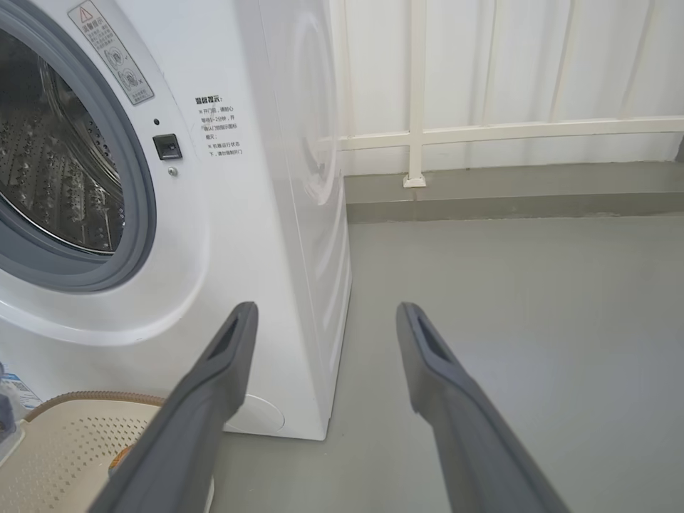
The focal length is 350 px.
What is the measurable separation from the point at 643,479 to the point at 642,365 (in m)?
0.212

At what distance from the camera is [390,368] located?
64.6 cm

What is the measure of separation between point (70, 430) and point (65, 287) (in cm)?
23.9

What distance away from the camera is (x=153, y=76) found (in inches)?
10.52

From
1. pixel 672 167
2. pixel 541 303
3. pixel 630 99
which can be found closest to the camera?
pixel 541 303

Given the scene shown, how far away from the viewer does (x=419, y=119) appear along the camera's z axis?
1.038 m

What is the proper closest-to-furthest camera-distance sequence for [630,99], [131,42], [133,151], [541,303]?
[131,42] < [133,151] < [541,303] < [630,99]

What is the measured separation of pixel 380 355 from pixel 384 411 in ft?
0.391

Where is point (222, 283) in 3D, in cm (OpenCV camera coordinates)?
(-12.5, 2.8, 36.0)

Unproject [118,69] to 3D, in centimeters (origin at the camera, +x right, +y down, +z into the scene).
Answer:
(-18.1, -15.2, 26.8)

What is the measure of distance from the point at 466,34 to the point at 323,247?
2.675ft

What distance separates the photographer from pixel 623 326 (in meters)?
0.681

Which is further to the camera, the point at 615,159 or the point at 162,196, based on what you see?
the point at 615,159

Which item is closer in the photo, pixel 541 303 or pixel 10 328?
pixel 10 328

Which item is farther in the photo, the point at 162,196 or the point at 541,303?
the point at 541,303

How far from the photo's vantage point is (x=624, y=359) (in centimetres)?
62.0

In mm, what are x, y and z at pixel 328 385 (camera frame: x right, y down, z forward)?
(-21, 194, 533)

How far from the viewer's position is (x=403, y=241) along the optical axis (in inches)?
39.82

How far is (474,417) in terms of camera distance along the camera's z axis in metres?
0.069

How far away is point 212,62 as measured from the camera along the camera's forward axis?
0.797 ft

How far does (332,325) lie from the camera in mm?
575

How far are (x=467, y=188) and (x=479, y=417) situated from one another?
1131 millimetres

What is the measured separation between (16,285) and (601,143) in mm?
1492
